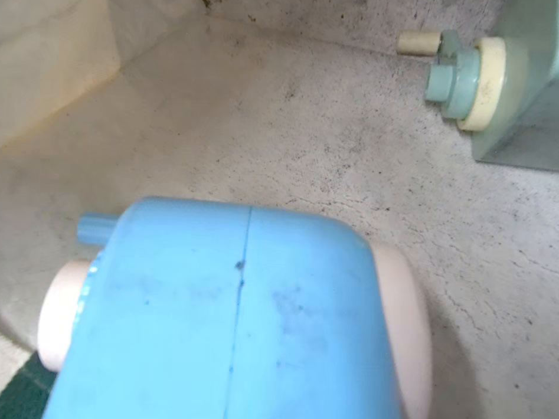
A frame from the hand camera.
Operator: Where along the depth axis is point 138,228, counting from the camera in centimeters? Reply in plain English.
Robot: Its depth is about 8.3cm.
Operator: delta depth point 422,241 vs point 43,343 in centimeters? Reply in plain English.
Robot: 7.6cm more distance.
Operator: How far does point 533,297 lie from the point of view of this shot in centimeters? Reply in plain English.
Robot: 14.2cm.
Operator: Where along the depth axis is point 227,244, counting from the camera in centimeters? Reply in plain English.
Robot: That's 8.1cm.
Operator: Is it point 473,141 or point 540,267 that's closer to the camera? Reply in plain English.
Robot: The nearer one is point 540,267.
